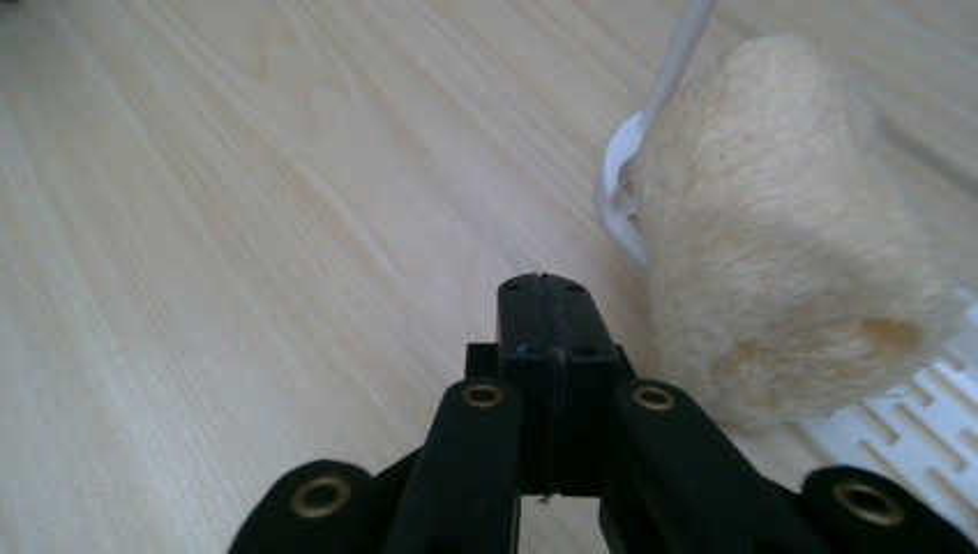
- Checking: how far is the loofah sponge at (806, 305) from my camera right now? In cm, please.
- Approximately 10.7 centimeters.
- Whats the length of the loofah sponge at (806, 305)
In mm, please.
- Estimated 89 millimeters.
